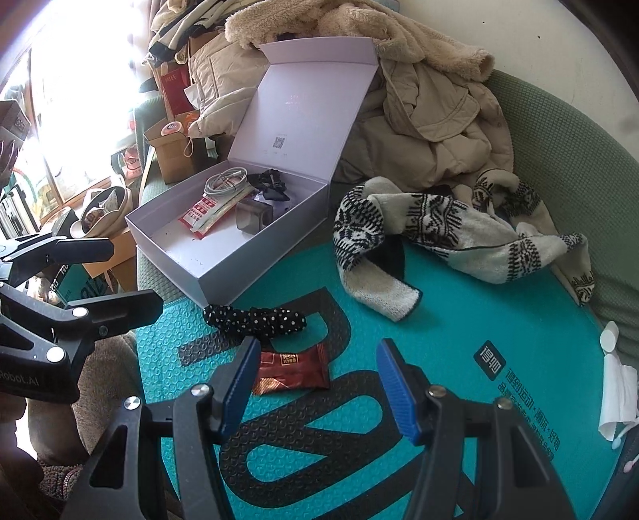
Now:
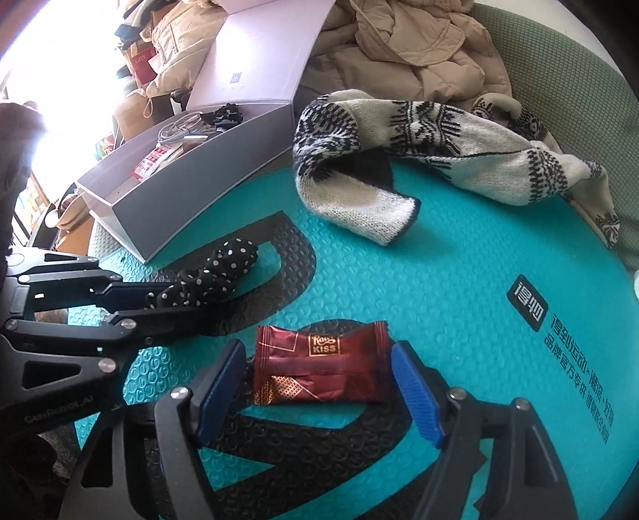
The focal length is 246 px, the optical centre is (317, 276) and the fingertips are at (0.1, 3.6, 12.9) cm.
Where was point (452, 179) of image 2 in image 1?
[449, 263]
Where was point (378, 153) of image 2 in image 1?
[395, 237]
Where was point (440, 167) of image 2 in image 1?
[441, 255]
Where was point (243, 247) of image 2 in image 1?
[295, 313]
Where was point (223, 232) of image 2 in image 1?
[278, 301]
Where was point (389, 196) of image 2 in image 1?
[402, 285]
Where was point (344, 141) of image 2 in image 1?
[374, 238]
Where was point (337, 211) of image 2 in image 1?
[367, 297]
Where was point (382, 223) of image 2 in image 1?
[395, 308]
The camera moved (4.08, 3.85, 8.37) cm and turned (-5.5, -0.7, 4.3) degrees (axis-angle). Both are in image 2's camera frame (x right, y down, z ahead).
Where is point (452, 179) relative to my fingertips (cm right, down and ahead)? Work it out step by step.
Match in image 1: (449, 263)
Lens distortion: too large to triangulate
Estimated depth ≈ 20.6 cm
Right of the camera ≈ 13.5 cm
Down from the camera ≈ -9.8 cm
Offset = (right, down, depth) - fingertips = (13.5, -9.8, 20.6) - (0.1, 3.6, 12.9) = (13.4, -13.4, 7.7) cm
Between the fingers? no
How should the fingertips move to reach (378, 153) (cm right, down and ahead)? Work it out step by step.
Match in image 1: (395, 237)
Lens distortion: too large to triangulate
Estimated depth ≈ 23.3 cm
Right of the camera ≈ 6.5 cm
Down from the camera ≈ -13.1 cm
Offset = (right, down, depth) - fingertips = (6.5, -13.1, 23.3) - (0.1, 3.6, 12.9) = (6.4, -16.7, 10.4) cm
Between the fingers? no
